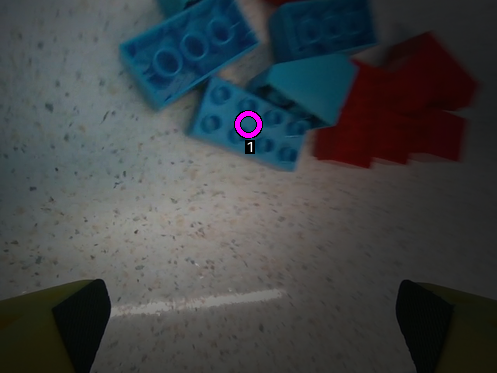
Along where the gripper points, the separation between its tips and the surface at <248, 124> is 9cm.
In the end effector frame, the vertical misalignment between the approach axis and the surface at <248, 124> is 3cm up.
